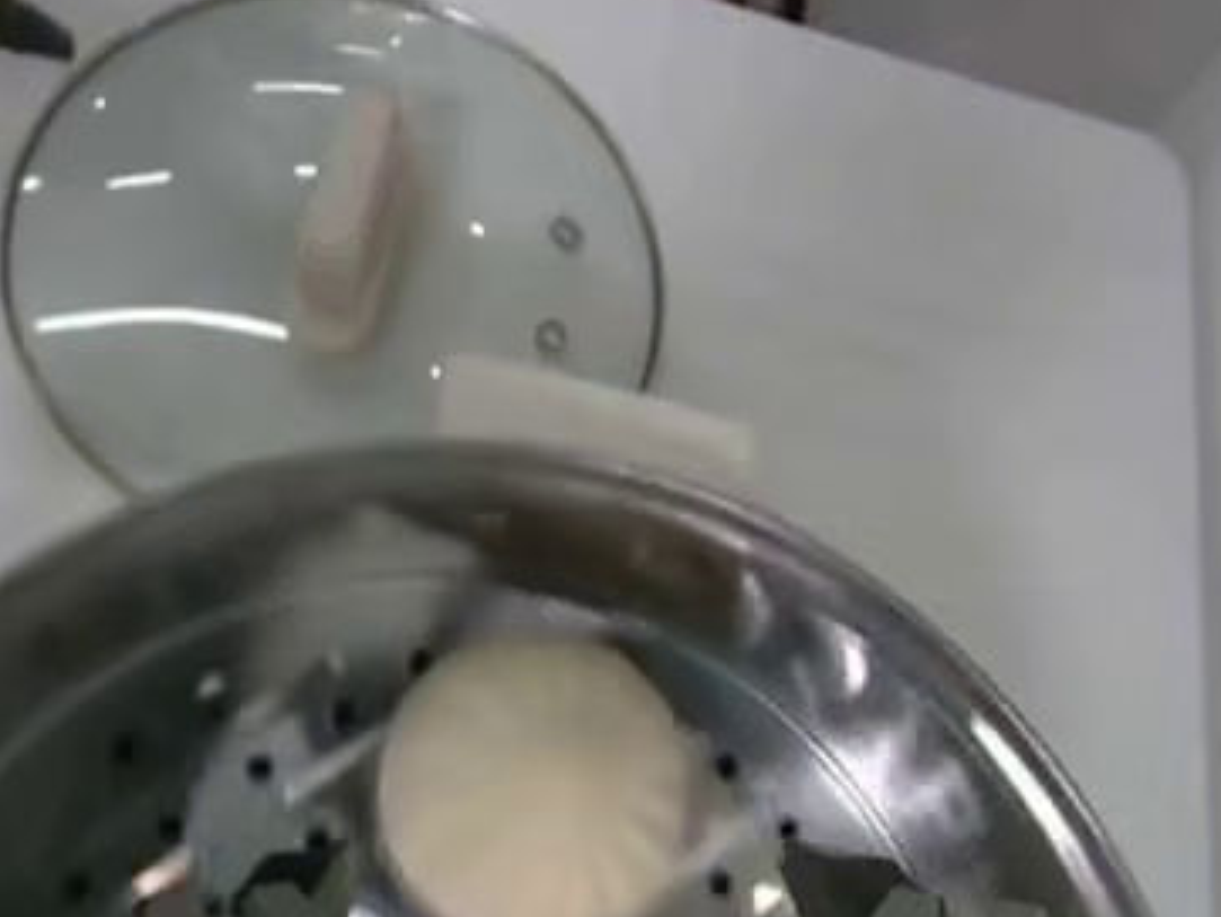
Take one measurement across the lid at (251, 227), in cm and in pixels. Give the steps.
Real size ≈ 27.7 cm
Opposite edges: (4, 274), (619, 159)
Size in the image = √((619 - 4)² + (274 - 159)²) = 626 px
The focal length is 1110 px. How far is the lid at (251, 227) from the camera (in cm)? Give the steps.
Depth = focal length × real size / size in the image = 1110 × 27.7 / 626 = 49.1 cm
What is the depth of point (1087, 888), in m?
0.23
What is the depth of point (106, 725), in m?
0.27
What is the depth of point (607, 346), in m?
0.49
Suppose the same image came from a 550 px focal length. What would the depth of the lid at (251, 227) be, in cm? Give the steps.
Depth = focal length × real size / size in the image = 550 × 27.7 / 626 = 24.3 cm
